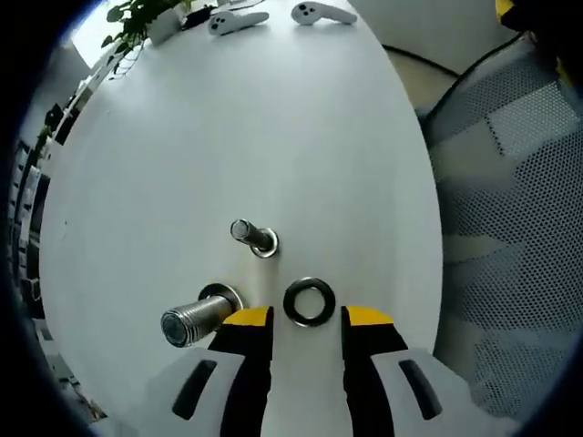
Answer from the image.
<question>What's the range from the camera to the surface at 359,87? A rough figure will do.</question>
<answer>~177 mm</answer>
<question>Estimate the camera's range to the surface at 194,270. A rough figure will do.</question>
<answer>~135 mm</answer>
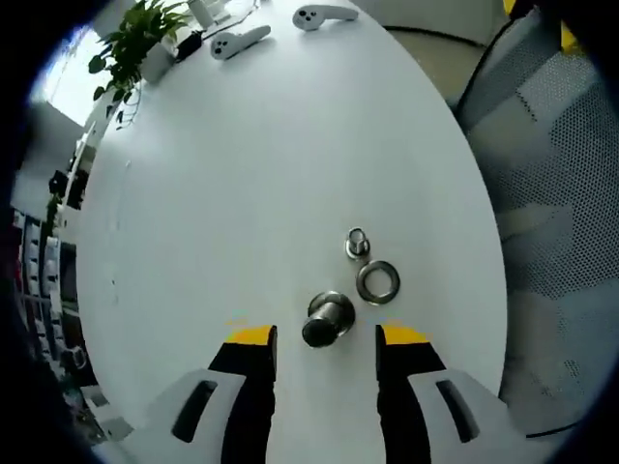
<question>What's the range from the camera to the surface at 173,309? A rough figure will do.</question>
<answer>~196 mm</answer>
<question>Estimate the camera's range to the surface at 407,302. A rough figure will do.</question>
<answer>~158 mm</answer>
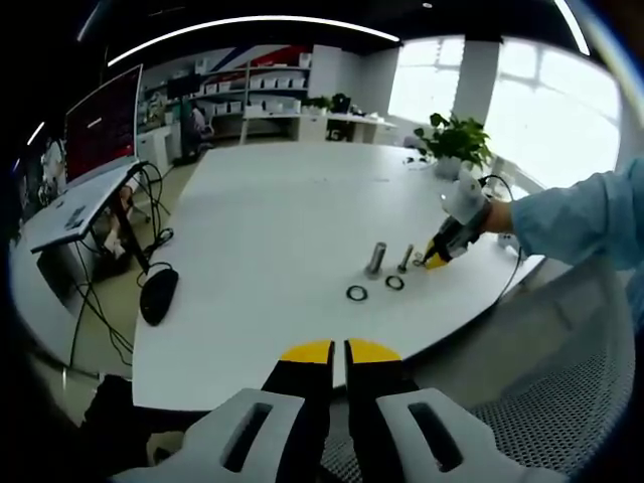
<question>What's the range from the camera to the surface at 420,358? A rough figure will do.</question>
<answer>~272 mm</answer>
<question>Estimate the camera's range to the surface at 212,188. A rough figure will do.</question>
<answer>~591 mm</answer>
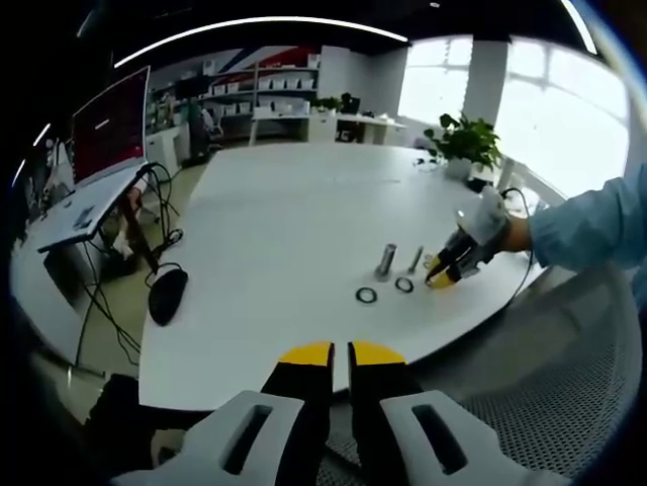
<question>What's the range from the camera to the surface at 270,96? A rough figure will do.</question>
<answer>~3967 mm</answer>
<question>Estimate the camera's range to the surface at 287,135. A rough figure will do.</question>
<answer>~4512 mm</answer>
